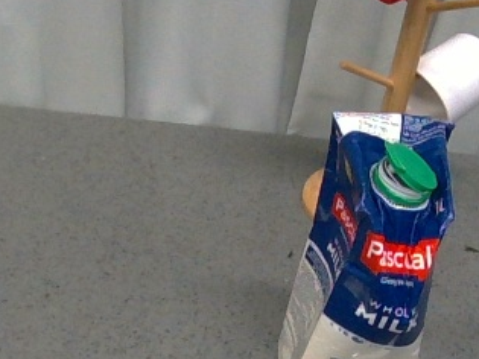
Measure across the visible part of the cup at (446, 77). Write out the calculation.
Real size ≈ 6.2 cm
Edges: (426, 52), (471, 108)
Apparent size = sqrt((471 - 426)^2 + (108 - 52)^2) = 72 px
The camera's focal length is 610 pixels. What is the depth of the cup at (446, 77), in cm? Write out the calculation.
Distance = focal length * real size / apparent size = 610 * 6.2 / 72 = 52.5 cm
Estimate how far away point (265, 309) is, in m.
0.485
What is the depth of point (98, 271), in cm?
51.1
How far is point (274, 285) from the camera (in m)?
0.510
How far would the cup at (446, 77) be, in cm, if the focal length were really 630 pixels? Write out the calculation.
Distance = focal length * real size / apparent size = 630 * 6.2 / 72 = 54.2 cm
